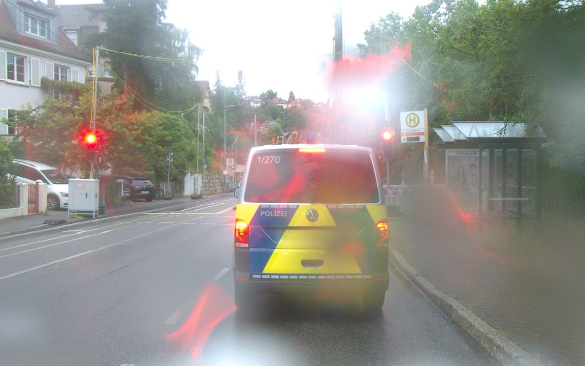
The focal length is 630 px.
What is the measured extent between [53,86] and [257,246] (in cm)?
3397

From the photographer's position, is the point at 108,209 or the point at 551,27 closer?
the point at 551,27

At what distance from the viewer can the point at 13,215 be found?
21.1m

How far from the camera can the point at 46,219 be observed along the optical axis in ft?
69.6

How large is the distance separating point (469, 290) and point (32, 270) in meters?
6.92

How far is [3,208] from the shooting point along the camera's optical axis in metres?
21.0

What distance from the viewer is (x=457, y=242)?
14248 mm

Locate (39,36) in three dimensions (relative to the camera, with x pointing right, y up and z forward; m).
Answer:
(-15.35, 8.44, 38.10)

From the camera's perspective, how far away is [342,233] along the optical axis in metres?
7.01

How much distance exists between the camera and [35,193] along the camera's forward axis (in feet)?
87.5

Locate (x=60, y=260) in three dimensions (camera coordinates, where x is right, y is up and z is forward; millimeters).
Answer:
(-4313, -1375, 11716)

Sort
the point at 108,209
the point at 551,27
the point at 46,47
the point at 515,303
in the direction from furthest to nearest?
the point at 46,47 > the point at 108,209 > the point at 551,27 > the point at 515,303

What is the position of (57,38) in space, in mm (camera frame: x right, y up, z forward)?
(-14664, 8592, 39217)

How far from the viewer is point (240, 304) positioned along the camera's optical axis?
7009 mm

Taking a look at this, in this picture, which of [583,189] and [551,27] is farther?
[583,189]

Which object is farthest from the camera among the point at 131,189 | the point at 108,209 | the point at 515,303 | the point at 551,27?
the point at 131,189

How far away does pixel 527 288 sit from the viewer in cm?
843

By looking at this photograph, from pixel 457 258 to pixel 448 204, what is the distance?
298 inches

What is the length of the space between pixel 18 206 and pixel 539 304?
62.4 ft

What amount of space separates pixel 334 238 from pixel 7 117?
3258cm

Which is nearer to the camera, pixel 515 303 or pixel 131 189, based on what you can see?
pixel 515 303

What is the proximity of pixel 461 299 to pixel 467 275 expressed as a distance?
231 centimetres

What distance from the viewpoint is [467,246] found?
13445 mm
